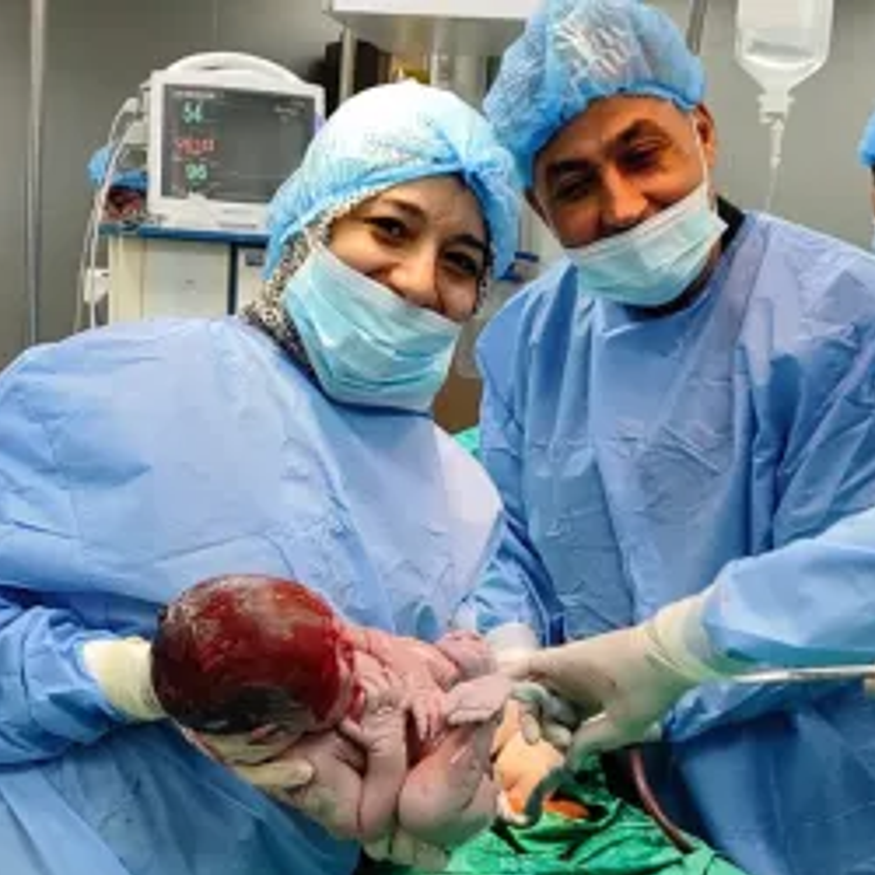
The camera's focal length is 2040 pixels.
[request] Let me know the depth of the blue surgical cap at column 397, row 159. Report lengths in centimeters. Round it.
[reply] 205 centimeters
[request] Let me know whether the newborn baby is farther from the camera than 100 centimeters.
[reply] yes
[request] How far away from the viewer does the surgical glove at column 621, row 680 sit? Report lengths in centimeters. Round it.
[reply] 188 centimeters
